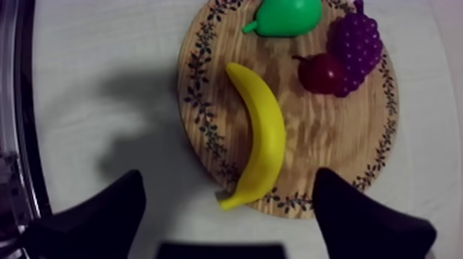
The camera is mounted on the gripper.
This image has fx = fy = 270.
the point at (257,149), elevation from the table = 3.2 cm
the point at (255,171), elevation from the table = 3.4 cm
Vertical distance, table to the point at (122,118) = 0.0 cm
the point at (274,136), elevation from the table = 4.0 cm
